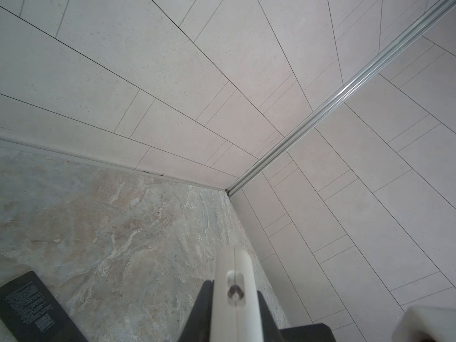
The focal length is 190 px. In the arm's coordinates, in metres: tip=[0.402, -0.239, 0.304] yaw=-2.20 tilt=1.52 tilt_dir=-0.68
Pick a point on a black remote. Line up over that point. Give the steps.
Black remote: pixel (28, 308)
Where the gripper would land: below the picture
Error right in the picture ≈ -0.070 m
Error up in the picture ≈ 0.078 m
Picture right, in the arm's axes = (cos(yaw), sin(yaw)) = (cos(-2.20), sin(-2.20)) = (-0.589, -0.808)
Picture up, in the arm's axes = (-sin(yaw), cos(yaw)) = (0.808, -0.589)
Move = error right × picture right + error up × picture up = -0.070 × (-0.589, -0.808) + 0.078 × (0.808, -0.589) = (0.104, 0.011) m
Goal = tip + move = (0.402, -0.239) + (0.104, 0.011) = (0.506, -0.228) m
Distance to move = √(0.104² + 0.011²) = 0.105 m
Lined up before the move (within 0.02 m)? 0.105 ≥ 0.02, so no
